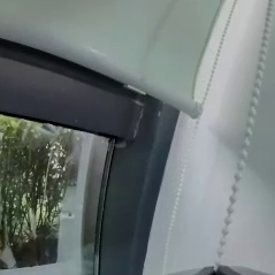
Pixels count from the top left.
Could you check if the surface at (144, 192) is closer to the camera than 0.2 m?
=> Nope
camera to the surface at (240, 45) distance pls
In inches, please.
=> I'd estimate 8.9 in.
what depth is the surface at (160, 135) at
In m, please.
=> Its depth is about 0.279 m.
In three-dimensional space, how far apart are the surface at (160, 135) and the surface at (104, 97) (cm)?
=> About 10.2 cm apart.
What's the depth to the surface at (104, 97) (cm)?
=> Its depth is about 28.3 cm.
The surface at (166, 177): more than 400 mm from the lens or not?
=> Nope
